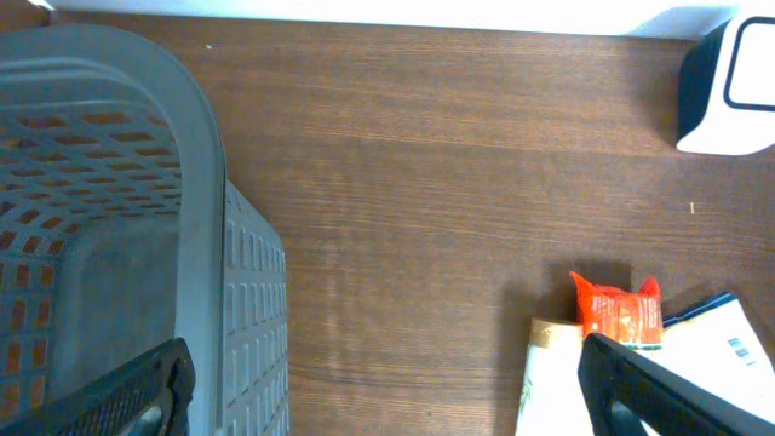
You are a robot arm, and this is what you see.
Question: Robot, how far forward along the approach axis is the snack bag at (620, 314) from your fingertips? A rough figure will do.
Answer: 22 cm more.

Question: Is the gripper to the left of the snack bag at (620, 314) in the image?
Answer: Yep

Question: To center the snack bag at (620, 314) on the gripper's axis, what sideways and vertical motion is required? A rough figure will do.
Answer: It's 22 cm right and 17 cm down.

